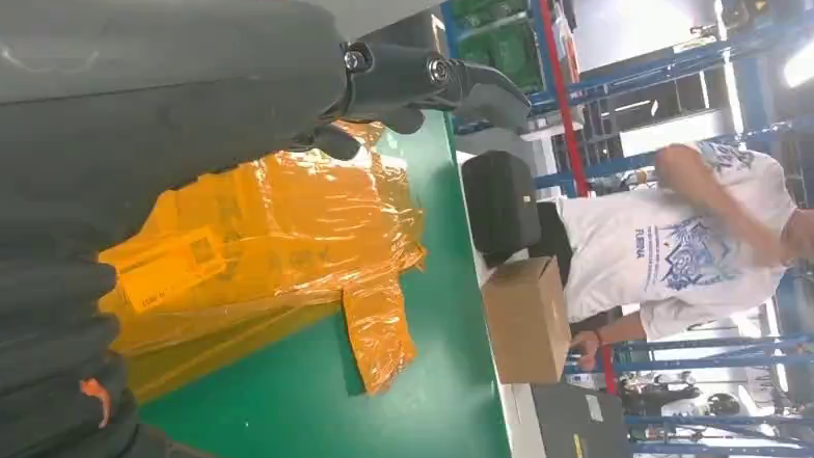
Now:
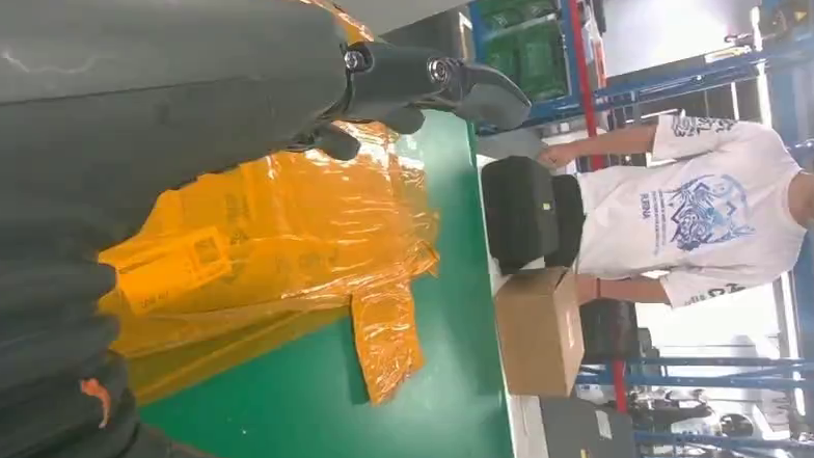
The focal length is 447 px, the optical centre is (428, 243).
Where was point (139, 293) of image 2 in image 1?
[138, 292]
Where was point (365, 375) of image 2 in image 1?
[360, 367]
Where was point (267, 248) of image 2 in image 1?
[259, 247]
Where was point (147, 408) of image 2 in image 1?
[148, 406]
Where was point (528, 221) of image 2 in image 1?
[510, 213]
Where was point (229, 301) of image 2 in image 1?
[226, 298]
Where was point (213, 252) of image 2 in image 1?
[208, 251]
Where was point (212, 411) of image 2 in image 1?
[215, 405]
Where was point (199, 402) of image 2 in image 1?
[202, 396]
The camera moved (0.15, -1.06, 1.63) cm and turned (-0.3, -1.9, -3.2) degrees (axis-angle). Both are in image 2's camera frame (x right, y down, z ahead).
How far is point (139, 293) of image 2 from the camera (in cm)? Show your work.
Same point in image 1: (138, 292)
Lens distortion: small
Corrected for the turn = (138, 292) rotated by (0.3, 1.9, 3.2) degrees = (157, 273)
Disparity in y = 273 − 293 = -20 px
Pixels from centre = 273 − 243 = 30 px
Depth = (focal length × move down − pixels from centre × move ahead) / disparity = (447 × (-1.06) − 30 × 1.63) / (-20) = (-473.82 − 48.9) / (-20) = -522.72 / (-20) = 26.1 cm
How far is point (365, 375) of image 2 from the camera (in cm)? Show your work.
Same point in image 1: (360, 367)
Lens distortion: small
Corrected for the turn = (360, 367) rotated by (0.3, 1.9, 3.2) degrees = (368, 360)
Disparity in y = 360 − 375 = -15 px
Pixels from centre = 360 − 243 = 117 px
Depth = (focal length × move down − pixels from centre × move ahead) / disparity = (447 × (-1.06) − 117 × 1.63) / (-15) = (-473.82 − 190.71) / (-15) = -664.53 / (-15) = 44.3 cm
